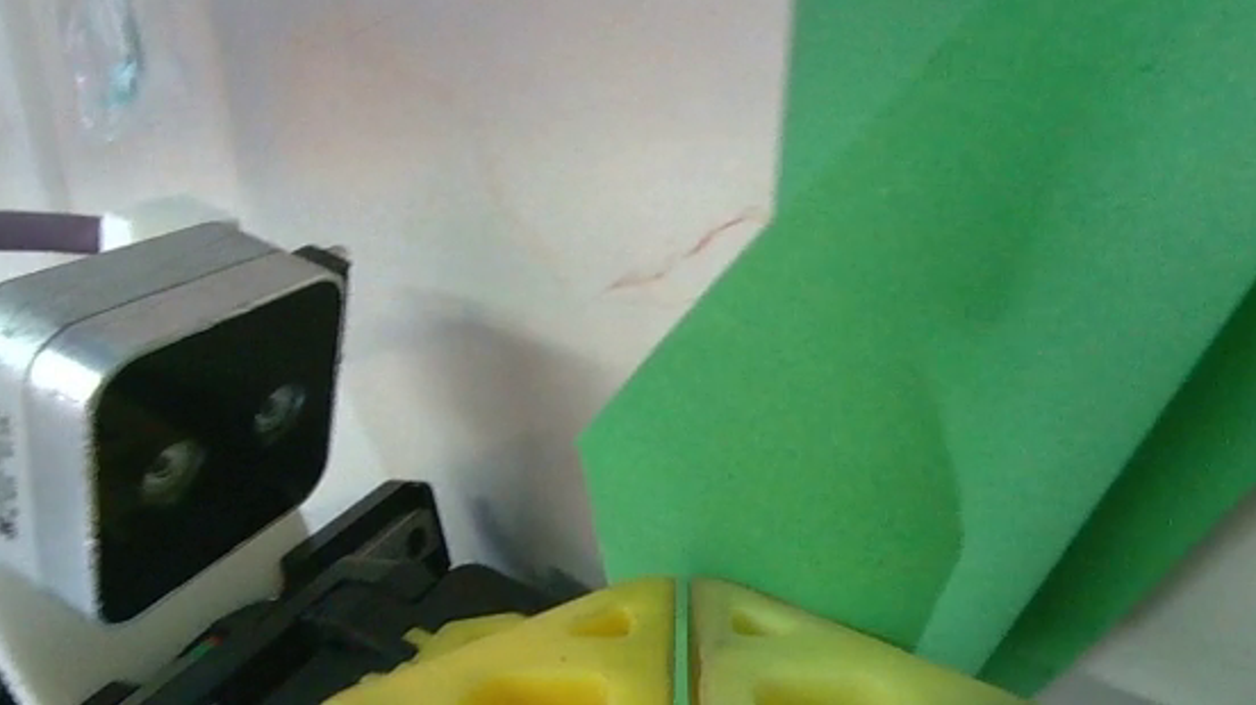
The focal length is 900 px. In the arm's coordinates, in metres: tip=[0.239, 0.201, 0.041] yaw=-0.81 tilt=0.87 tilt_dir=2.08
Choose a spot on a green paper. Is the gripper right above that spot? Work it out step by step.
Green paper: at (879, 430)
Spot straight below the gripper: (865, 522)
Gap right in the picture ≈ 0.018 m
Gap up in the picture ≈ 0.026 m
Picture right, in the arm's axes = (cos(yaw), sin(yaw)) = (cos(-0.81), sin(-0.81)) = (0.689, -0.724)
Picture up, in the arm's axes = (-sin(yaw), cos(yaw)) = (0.724, 0.689)
Move = gap right × picture right + gap up × picture up = 0.018 × (0.689, -0.724) + 0.026 × (0.724, 0.689) = (0.031, 0.005) m
Target = tip + move = (0.239, 0.201) + (0.031, 0.005) = (0.270, 0.206) m
Length of the move = √(0.031² + 0.005²) = 0.031 m
Lined up (within 0.02 m)? 0.031 ≥ 0.02, so no
